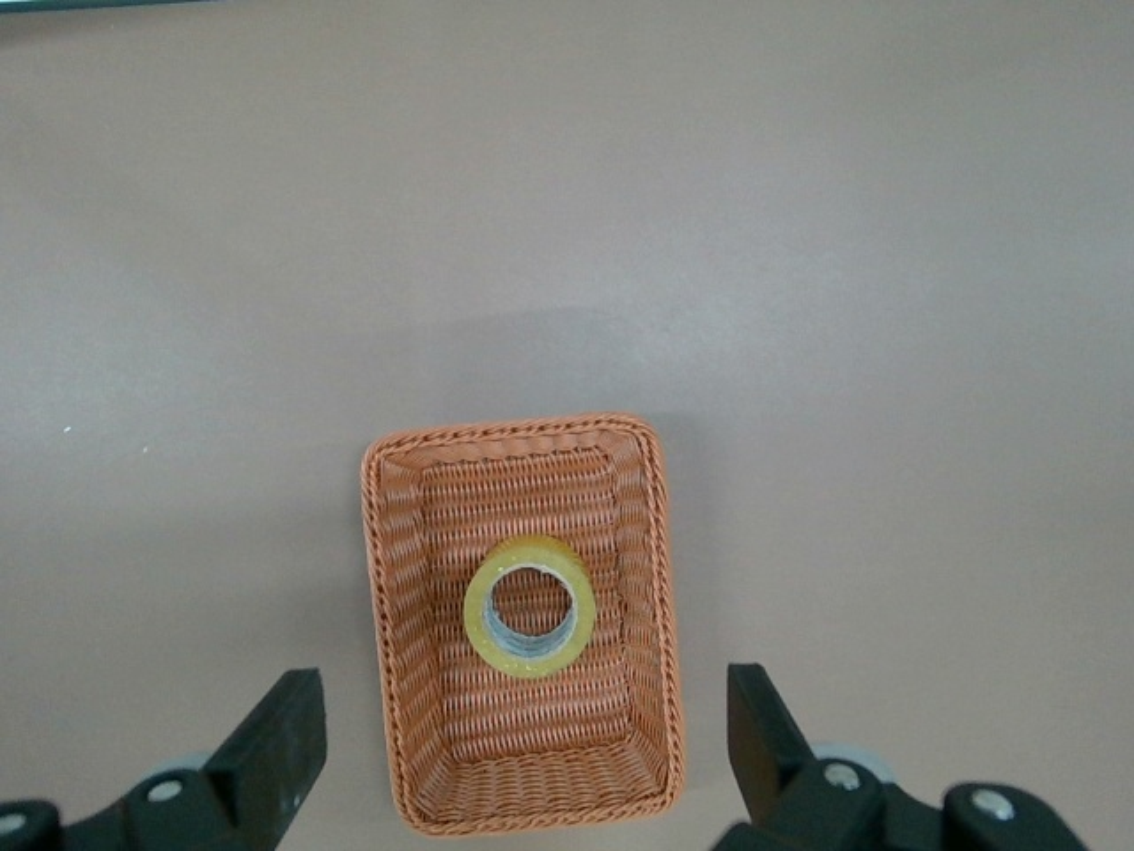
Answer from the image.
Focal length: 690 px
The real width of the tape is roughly 4.3 inches.
